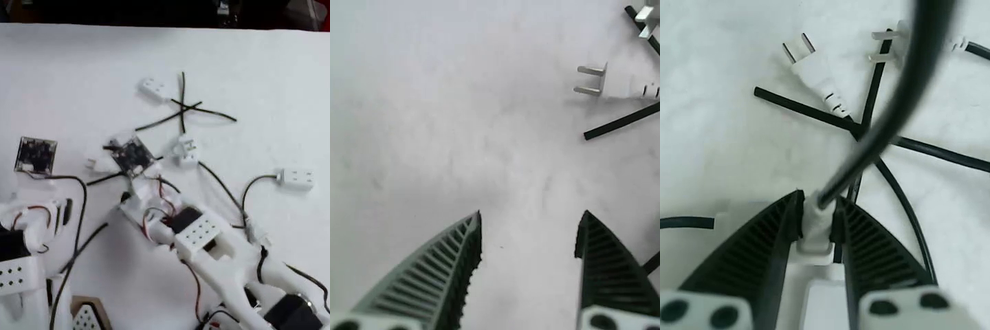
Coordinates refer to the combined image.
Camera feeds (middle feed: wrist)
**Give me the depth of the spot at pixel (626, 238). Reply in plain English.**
The distance between the lens and the spot at pixel (626, 238) is 17.6 cm.

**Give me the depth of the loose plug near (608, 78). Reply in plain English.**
The distance between the lens and the loose plug near (608, 78) is 18.0 cm.

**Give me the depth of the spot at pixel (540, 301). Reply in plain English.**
The distance between the lens and the spot at pixel (540, 301) is 18.0 cm.

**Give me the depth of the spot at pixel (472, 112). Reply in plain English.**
The distance between the lens and the spot at pixel (472, 112) is 20.6 cm.

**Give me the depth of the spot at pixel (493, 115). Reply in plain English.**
The distance between the lens and the spot at pixel (493, 115) is 20.3 cm.

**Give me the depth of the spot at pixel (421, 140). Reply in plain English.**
The distance between the lens and the spot at pixel (421, 140) is 21.0 cm.

